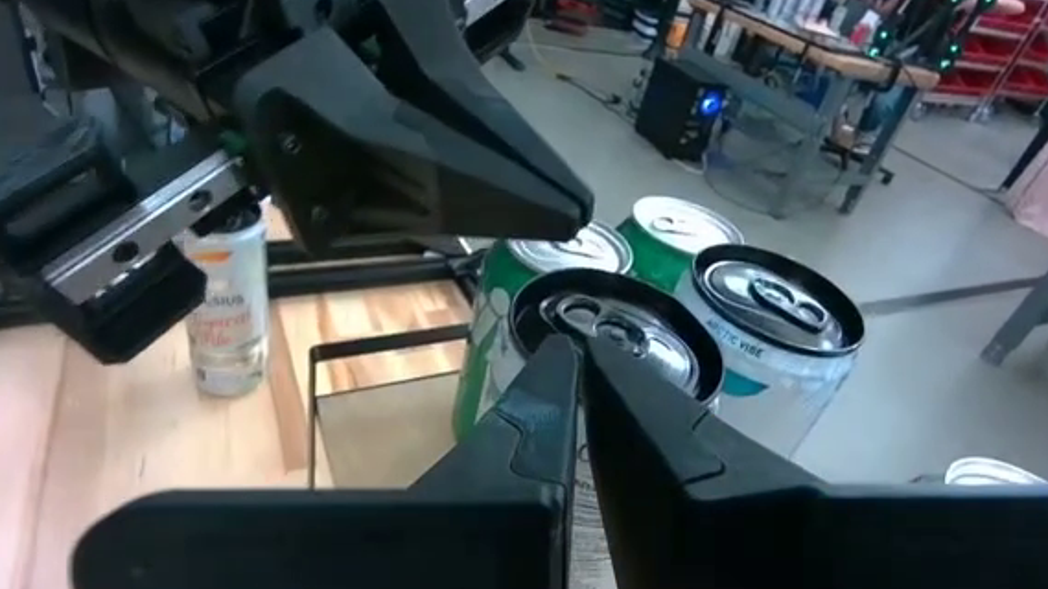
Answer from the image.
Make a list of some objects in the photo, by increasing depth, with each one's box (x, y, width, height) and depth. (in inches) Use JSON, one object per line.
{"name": "green soda can", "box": [619, 195, 125, 98], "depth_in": 10.8}
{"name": "black computer tower", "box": [635, 57, 91, 105], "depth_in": 131.3}
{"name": "red storage bin", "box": [936, 68, 60, 28], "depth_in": 201.8}

